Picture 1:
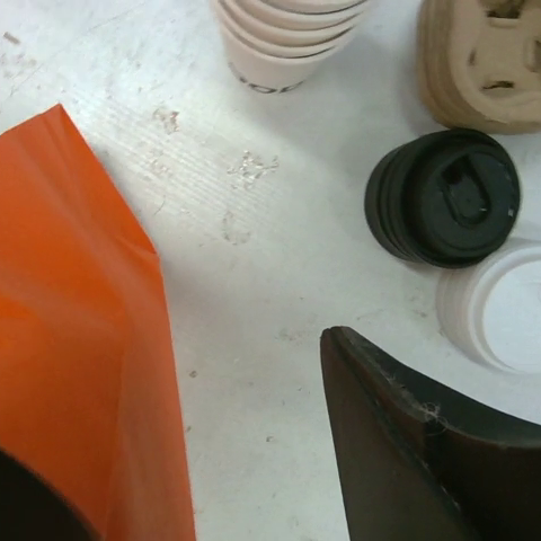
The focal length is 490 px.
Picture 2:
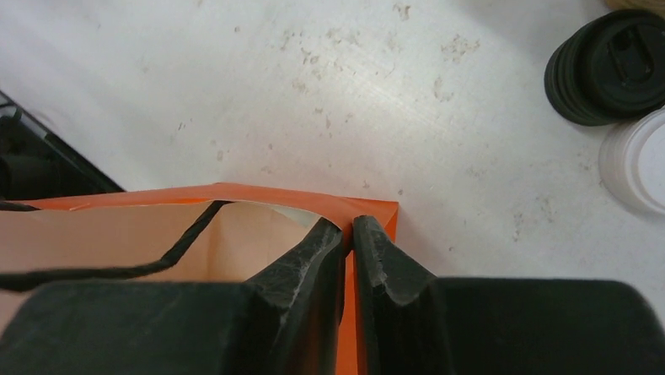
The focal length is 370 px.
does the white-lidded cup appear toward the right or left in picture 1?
Right
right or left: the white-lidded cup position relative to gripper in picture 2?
Right
